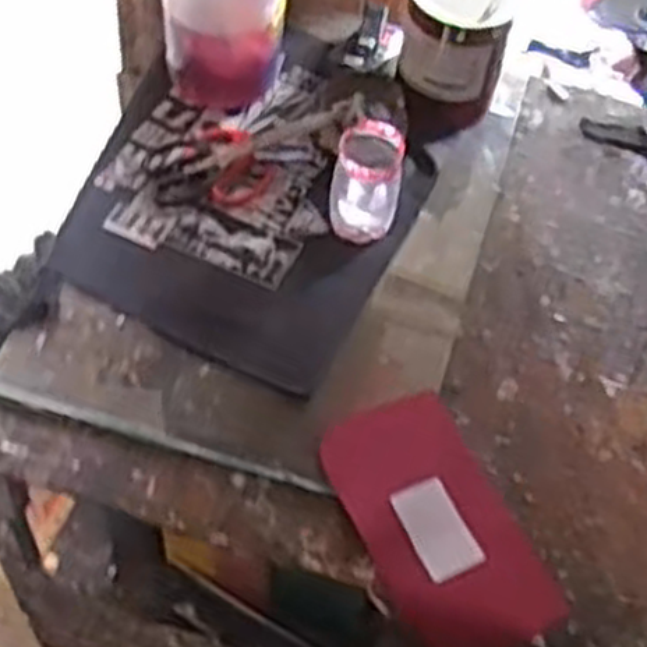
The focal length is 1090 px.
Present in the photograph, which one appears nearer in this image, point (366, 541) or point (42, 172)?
point (366, 541)

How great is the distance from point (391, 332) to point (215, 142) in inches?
10.69

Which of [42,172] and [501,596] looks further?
[42,172]

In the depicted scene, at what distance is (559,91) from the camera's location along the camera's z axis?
1210mm

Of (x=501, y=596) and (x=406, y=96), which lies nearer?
(x=501, y=596)

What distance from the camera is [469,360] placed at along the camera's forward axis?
3.271 feet

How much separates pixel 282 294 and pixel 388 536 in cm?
26.0

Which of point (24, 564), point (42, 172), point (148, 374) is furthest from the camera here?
point (42, 172)

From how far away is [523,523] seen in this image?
0.913 meters

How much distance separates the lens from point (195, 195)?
1.068 metres

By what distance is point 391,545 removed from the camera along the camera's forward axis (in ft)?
2.891

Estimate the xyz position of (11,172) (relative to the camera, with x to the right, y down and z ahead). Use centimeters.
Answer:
(-59.0, -28.6, 208.0)

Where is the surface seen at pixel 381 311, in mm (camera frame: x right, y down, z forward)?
(54, -11, 1016)

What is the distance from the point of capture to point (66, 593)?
1115mm

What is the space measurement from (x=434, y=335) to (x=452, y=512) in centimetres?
18.1

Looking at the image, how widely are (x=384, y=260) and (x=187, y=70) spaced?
0.934 feet

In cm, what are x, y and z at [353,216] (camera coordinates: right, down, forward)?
(2.9, -10.2, 105.3)

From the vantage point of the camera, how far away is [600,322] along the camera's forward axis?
103.9 cm

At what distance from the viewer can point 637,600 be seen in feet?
2.887

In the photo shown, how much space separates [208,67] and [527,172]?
34.3 centimetres

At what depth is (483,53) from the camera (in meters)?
1.058

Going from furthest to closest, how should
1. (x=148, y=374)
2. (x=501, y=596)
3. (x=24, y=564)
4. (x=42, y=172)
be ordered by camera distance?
(x=42, y=172) > (x=24, y=564) > (x=148, y=374) > (x=501, y=596)

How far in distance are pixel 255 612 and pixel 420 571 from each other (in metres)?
0.265
